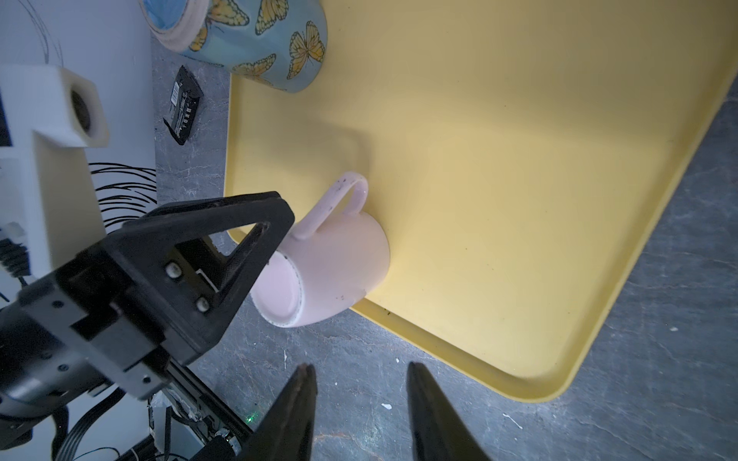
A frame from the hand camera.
> I need to know which of the surface at (512, 340) and the surface at (147, 378) is farther from the camera.
surface at (512, 340)
> I need to know which of the butterfly mug at (260, 43) and the surface at (375, 360) is farther from the camera.
surface at (375, 360)
> I need to know which of the surface at (231, 179) and the surface at (508, 333) is farther from the camera.
surface at (231, 179)
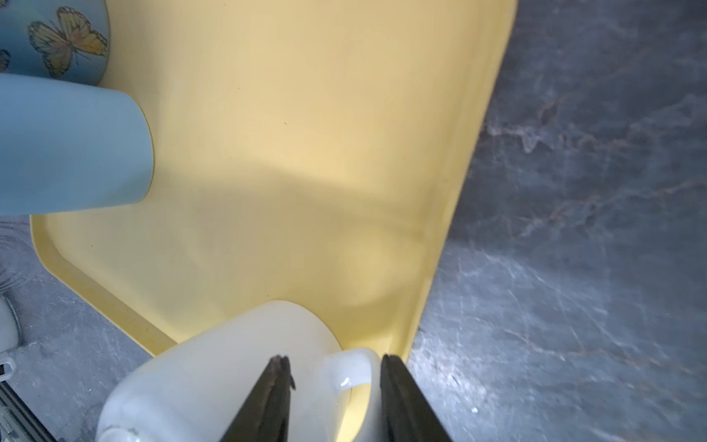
> I need to know which of the sky-blue mug at (42, 142) and the surface at (94, 384) is farther from the camera.
surface at (94, 384)
> I need to know which of the surface at (501, 68) and the surface at (223, 114) is farther from the camera.
surface at (223, 114)
> I need to know which of the surface at (397, 386) and the surface at (42, 97) is farther from the camera.
surface at (42, 97)
